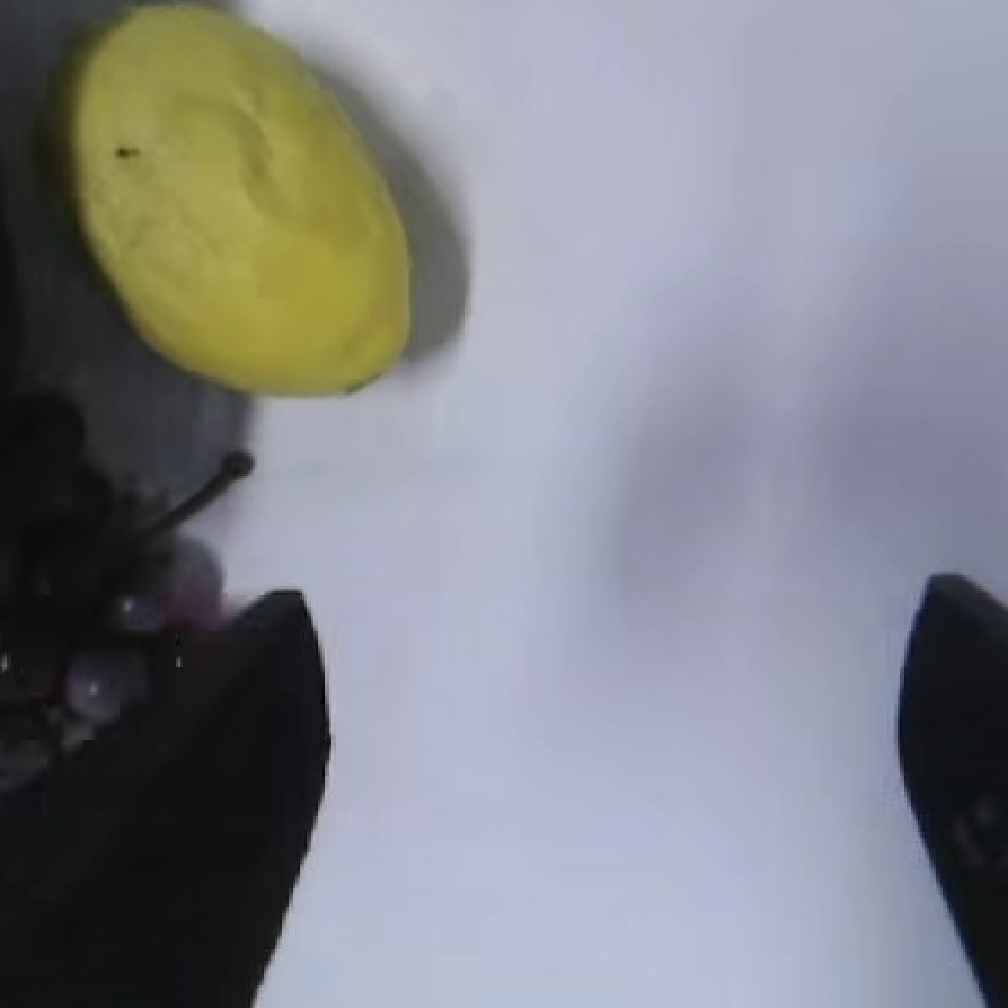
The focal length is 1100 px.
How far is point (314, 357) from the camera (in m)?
0.213
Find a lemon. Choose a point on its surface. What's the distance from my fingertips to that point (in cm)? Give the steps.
Where the fingertips would meet: pixel (618, 678), depth ≈ 12.1 cm
Lemon: pixel (237, 199), depth ≈ 19.5 cm
Ahead = object depth - fingertip depth = 19.5 - 12.1 = 7.4 cm
Right of the fingertips ≈ -6.8 cm
Down from the fingertips ≈ -6.9 cm
Distance = sqrt(ahead^2 + right^2 + down^2) = sqrt(7.4^2 + (-6.8)^2 + (-6.9)^2) = 12.2 cm
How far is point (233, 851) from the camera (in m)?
0.096
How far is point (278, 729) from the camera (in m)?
0.106
